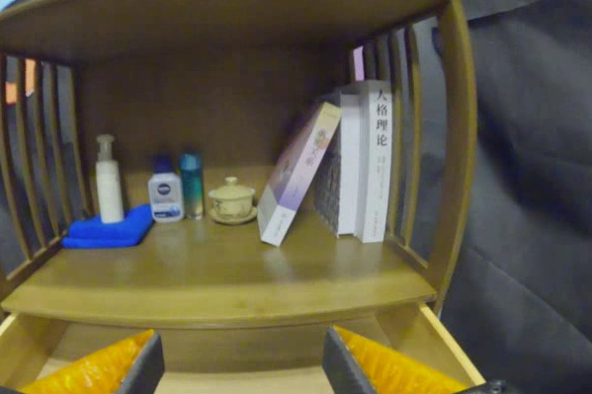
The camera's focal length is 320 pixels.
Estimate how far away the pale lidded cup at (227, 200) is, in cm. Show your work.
Actual span ≈ 8.5 cm
Opposite edges: (207, 200), (255, 200)
Apparent span = 255 − 207 = 48 px
Distance = focal length × actual span ÷ apparent span = 320 × 8.5 ÷ 48 = 56.7 cm
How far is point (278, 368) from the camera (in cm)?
36.0
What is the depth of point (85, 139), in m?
0.57
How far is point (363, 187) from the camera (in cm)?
44.5
